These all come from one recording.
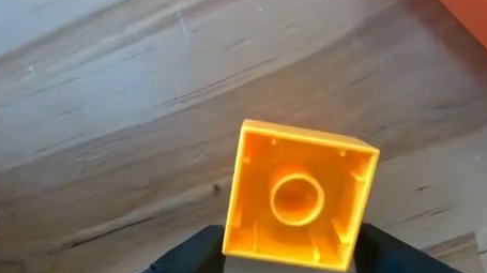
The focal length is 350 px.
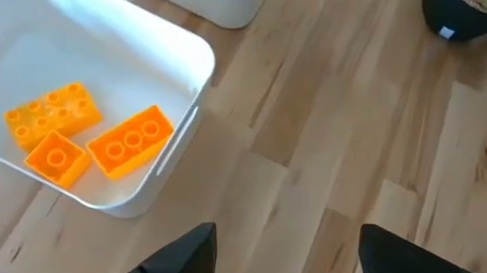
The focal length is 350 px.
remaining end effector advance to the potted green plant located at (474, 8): 27 cm
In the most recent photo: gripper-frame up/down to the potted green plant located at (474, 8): 10 cm up
